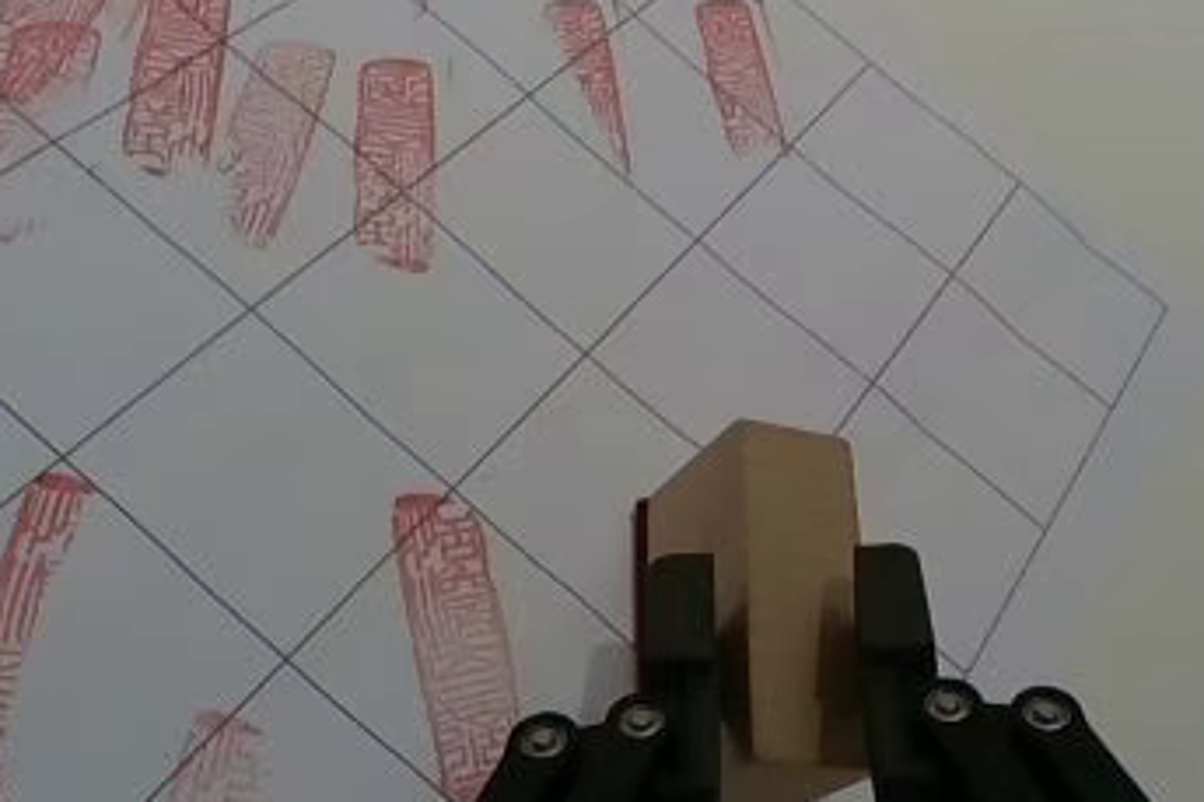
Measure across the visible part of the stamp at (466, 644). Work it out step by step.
Real span: about 1.3 cm
Opposite edges: (413, 655), (506, 637)
Span in pixels = sqrt((506 - 413)^2 + (655 - 637)^2) = 95 px
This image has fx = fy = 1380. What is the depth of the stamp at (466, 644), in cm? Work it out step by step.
Depth = focal length * real span / span in pixels = 1380 * 1.3 / 95 = 18.9 cm
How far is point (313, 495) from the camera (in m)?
0.19
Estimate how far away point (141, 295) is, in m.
0.20
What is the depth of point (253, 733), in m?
0.18
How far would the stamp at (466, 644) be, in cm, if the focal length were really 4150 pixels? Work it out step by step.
Depth = focal length * real span / span in pixels = 4150 * 1.3 / 95 = 56.8 cm
